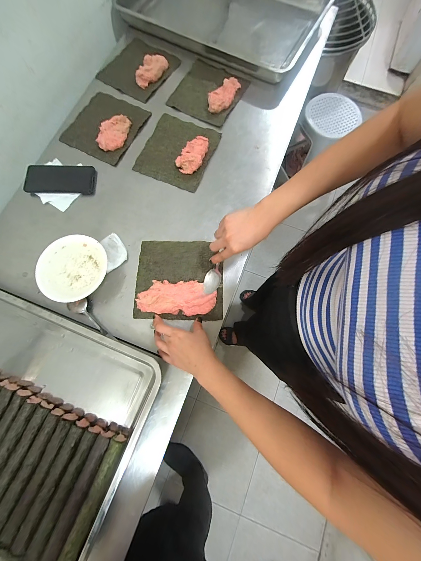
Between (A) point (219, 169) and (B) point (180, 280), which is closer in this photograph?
(B) point (180, 280)

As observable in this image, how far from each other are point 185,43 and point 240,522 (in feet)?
6.226

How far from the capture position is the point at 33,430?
38.4cm

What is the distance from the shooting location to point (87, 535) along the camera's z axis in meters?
0.344

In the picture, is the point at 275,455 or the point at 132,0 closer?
the point at 275,455

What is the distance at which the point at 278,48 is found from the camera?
2.200 ft

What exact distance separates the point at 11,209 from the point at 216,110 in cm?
58.5

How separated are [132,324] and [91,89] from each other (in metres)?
0.684

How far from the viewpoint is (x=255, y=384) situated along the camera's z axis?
1.131 meters

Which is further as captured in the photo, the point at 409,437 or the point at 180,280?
the point at 180,280

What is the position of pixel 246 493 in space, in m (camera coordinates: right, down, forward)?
(0.182, 1.063, 1.050)

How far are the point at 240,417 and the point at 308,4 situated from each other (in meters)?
1.165

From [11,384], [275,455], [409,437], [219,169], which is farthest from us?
[219,169]

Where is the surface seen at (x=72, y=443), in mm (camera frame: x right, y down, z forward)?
(-247, 293, 378)

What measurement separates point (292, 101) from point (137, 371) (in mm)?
802

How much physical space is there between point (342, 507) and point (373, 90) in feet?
7.644

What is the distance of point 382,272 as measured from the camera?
0.144 m

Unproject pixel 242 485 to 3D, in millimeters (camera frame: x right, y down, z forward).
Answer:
(160, 1034, 1061)

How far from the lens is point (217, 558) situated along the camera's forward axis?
93.0cm

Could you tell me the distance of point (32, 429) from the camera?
0.385 meters

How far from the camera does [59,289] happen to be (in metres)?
0.438

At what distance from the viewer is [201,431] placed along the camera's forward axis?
1109 mm

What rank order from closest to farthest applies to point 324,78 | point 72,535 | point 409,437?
point 409,437, point 72,535, point 324,78
